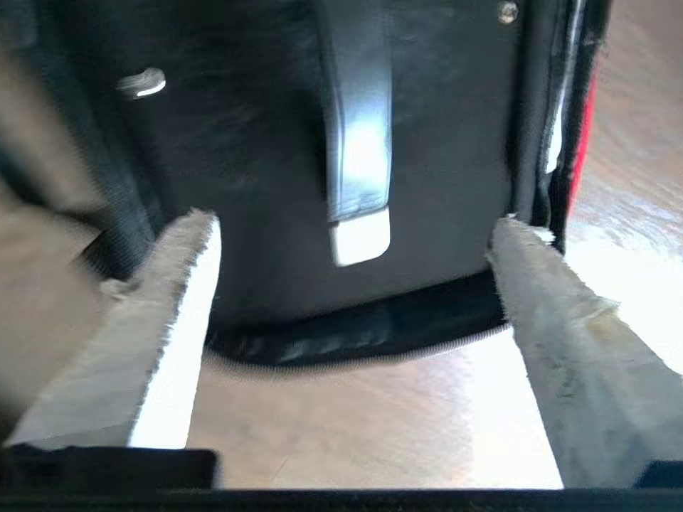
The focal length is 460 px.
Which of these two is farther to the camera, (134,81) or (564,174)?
(564,174)

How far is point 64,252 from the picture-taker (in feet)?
1.13

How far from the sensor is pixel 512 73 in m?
0.21

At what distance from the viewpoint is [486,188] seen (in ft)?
0.76

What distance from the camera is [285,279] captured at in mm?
230

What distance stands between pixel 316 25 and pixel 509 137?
0.362ft

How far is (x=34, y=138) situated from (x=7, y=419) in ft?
0.93

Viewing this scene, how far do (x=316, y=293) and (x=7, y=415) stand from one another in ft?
1.23

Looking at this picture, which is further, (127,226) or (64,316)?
(64,316)

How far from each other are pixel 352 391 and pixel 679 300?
1.286 ft

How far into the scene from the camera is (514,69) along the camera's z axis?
20.6 cm

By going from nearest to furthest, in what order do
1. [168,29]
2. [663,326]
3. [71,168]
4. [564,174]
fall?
[168,29] < [564,174] < [71,168] < [663,326]

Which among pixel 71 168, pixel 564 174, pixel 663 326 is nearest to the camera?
pixel 564 174

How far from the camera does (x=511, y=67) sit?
20.5 centimetres

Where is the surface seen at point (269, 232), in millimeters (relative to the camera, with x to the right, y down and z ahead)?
(-34, -11, 215)

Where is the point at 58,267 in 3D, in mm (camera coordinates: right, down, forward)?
(-224, 9, 349)

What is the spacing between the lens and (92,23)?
160mm

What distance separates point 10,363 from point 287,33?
38.7cm

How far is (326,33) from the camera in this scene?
0.16 meters

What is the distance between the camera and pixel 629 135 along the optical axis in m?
0.41

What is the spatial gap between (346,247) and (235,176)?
2.42 inches

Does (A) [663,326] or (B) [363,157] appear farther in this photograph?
(A) [663,326]

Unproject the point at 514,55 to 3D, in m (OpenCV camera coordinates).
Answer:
(0.075, -0.087, 0.203)
